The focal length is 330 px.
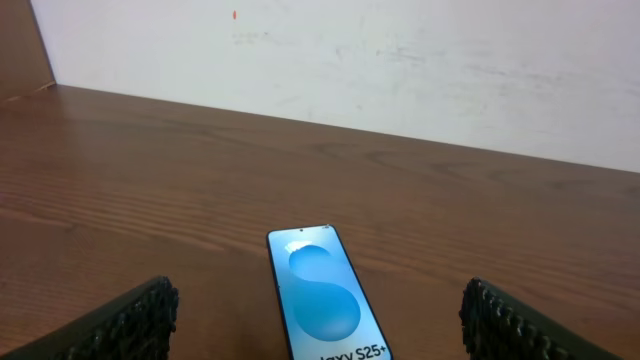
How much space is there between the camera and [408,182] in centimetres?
47.6

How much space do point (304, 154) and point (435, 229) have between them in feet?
0.740

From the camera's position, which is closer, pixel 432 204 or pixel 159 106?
pixel 432 204

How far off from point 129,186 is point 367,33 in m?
0.418

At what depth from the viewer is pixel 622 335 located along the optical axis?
293 mm

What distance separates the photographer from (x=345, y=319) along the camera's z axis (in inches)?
10.32

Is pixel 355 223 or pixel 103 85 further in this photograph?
pixel 103 85

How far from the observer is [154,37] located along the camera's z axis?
56.1 cm

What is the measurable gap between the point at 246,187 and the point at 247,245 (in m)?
0.104

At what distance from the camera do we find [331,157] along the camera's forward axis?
1.674 ft

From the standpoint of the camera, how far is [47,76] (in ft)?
1.970

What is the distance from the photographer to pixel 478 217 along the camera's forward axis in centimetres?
42.1

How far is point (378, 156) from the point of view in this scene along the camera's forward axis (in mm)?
533

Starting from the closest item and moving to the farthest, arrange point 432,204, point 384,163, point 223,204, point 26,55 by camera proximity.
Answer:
point 223,204 < point 432,204 < point 384,163 < point 26,55

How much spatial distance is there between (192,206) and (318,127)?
299 mm

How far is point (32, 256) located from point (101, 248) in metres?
0.053

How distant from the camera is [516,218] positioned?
1.418ft

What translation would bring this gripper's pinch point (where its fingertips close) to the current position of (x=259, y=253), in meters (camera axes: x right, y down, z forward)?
(-0.062, 0.039, 0.229)

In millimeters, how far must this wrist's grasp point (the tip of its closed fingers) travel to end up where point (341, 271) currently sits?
216

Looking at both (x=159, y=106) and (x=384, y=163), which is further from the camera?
(x=159, y=106)

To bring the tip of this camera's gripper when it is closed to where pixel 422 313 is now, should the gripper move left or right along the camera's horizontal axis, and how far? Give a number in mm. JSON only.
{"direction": "right", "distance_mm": 90}

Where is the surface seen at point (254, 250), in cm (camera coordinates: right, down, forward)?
(-6.8, 7.0, 32.6)

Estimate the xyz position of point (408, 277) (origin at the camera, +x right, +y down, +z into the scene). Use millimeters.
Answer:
(85, 96, 321)

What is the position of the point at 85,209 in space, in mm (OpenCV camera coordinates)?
(-254, 31, 344)

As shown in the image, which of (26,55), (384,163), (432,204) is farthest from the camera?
(26,55)

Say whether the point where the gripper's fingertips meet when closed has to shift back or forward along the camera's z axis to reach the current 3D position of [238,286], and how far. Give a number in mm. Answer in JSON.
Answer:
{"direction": "forward", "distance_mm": 192}

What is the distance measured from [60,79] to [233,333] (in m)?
0.645
